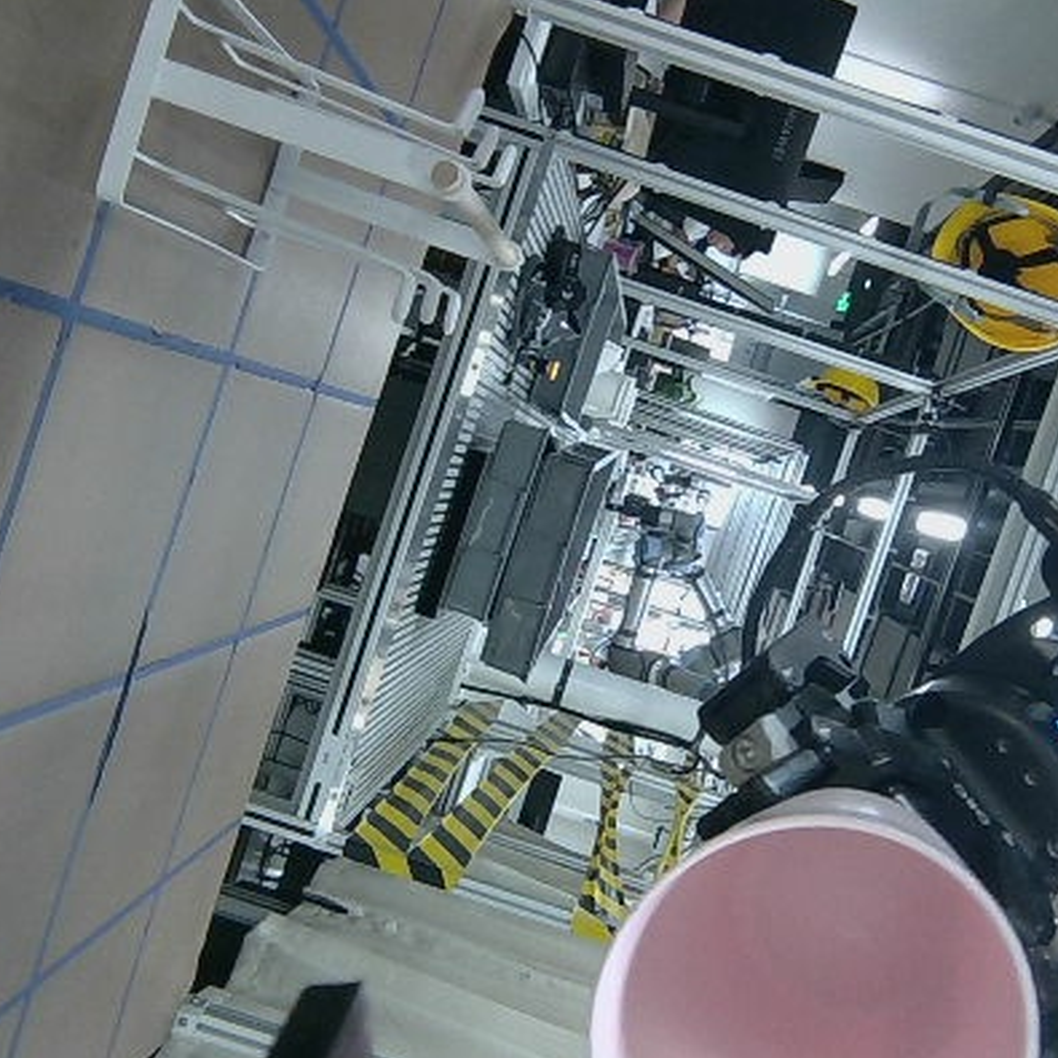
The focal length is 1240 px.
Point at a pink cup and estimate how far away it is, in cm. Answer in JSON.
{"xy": [812, 1021], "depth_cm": 26.1}
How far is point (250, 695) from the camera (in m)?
1.239
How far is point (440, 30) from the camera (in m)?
1.124
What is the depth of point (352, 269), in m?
1.105
